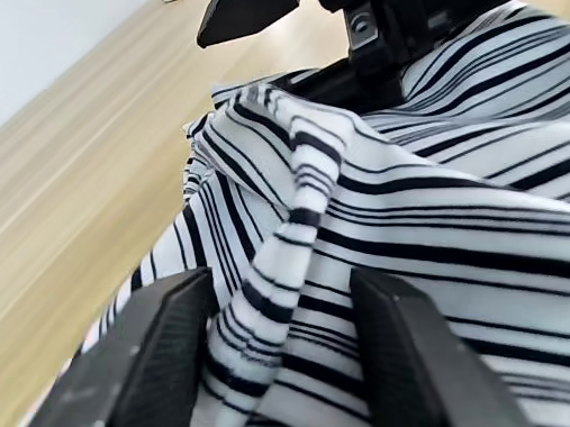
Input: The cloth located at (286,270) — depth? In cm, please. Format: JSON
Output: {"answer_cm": 8.7}
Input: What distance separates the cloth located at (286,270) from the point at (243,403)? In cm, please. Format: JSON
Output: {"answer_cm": 3.4}
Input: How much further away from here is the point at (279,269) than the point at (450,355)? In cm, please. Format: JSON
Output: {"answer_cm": 2.7}
